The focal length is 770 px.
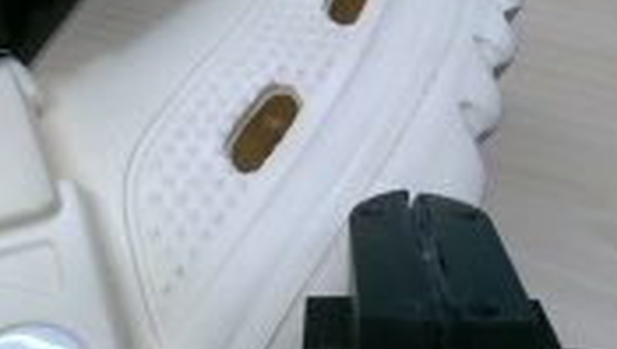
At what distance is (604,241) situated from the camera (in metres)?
0.25

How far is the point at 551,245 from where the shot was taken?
0.813 feet

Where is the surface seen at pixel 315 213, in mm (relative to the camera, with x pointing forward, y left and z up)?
(132, -1, -7)

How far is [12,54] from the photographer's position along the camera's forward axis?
279mm

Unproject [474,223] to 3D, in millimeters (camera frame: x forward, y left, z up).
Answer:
(103, -23, -7)

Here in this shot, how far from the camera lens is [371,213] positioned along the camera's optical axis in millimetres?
113

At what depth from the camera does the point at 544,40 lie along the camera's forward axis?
321 millimetres

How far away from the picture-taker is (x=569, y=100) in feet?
0.97

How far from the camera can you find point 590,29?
0.33m

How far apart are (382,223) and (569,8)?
26.7 centimetres

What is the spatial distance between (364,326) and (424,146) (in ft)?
0.23

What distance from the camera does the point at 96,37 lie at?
30.3 cm

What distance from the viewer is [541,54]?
0.31m

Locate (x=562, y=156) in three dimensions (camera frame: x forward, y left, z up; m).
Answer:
(0.275, -0.093, 0.006)
